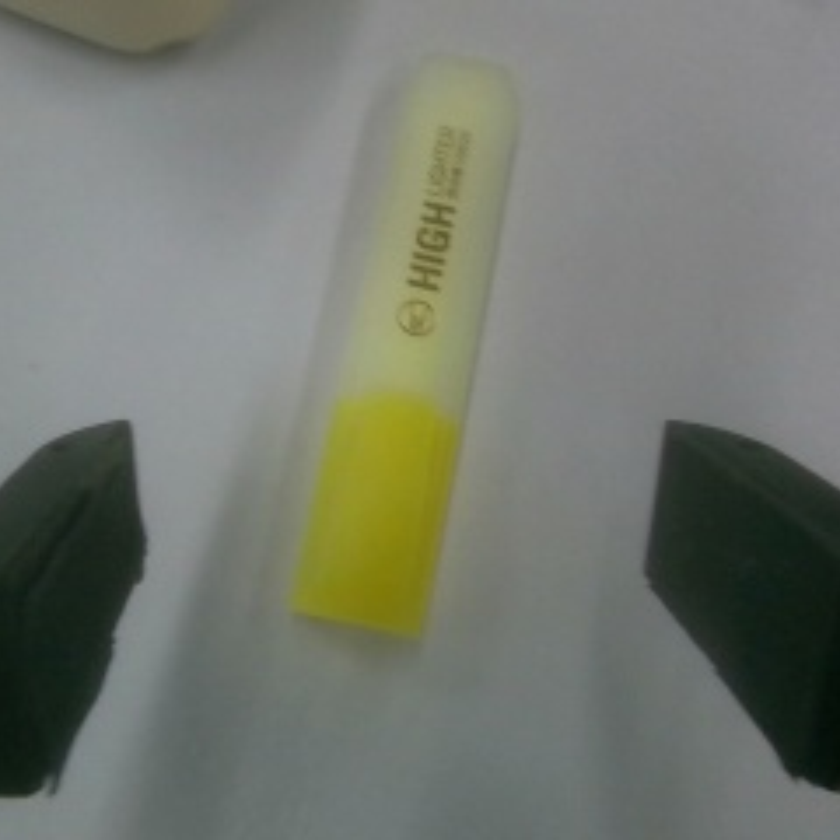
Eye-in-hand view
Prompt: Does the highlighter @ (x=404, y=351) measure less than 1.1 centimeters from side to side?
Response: No.

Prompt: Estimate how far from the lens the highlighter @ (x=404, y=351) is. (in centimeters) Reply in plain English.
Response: The distance from the camera to the highlighter @ (x=404, y=351) is 13.9 centimeters.

